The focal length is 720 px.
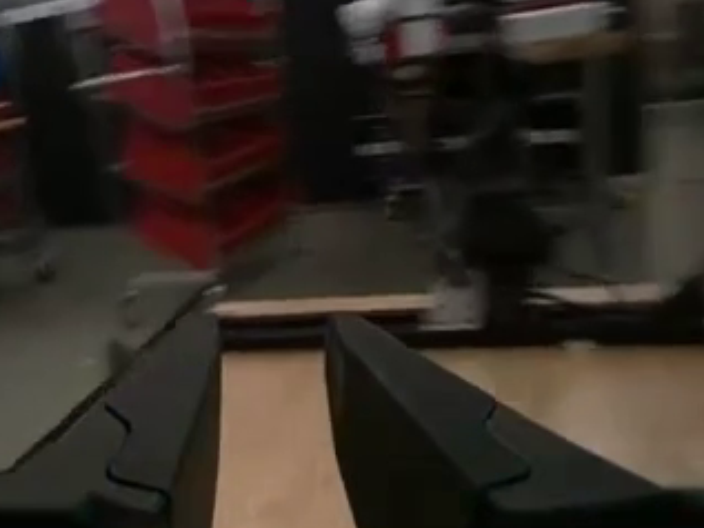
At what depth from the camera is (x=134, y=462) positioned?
6.1 cm

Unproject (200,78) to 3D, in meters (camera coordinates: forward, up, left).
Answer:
(2.768, 0.736, 0.599)

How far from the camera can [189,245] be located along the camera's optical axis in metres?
2.85

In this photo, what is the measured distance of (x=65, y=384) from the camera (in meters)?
2.40

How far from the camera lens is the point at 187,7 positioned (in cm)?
272.1

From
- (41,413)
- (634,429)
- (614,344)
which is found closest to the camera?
(634,429)

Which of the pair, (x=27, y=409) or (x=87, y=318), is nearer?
(x=27, y=409)

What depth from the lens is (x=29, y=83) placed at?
3703 mm

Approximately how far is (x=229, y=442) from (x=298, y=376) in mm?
134

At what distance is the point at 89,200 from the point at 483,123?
3.63 m

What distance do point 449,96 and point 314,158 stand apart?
10.251 ft

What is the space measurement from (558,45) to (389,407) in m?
2.53

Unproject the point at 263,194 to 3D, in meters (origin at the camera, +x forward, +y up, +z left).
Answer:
(3.251, 0.318, 0.411)

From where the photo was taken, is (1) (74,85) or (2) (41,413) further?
(1) (74,85)

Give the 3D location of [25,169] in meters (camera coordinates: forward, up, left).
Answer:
(3.534, 0.493, 1.713)

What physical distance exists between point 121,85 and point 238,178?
2.102 feet

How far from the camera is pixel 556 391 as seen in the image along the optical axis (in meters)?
0.66

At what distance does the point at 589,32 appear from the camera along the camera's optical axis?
96.90 inches

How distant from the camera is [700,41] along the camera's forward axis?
14.788 feet

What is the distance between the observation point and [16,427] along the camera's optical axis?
215.5 centimetres

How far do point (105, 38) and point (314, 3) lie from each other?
1.18 meters

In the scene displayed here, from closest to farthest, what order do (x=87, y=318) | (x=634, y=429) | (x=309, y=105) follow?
1. (x=634, y=429)
2. (x=87, y=318)
3. (x=309, y=105)

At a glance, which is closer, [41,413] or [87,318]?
[41,413]
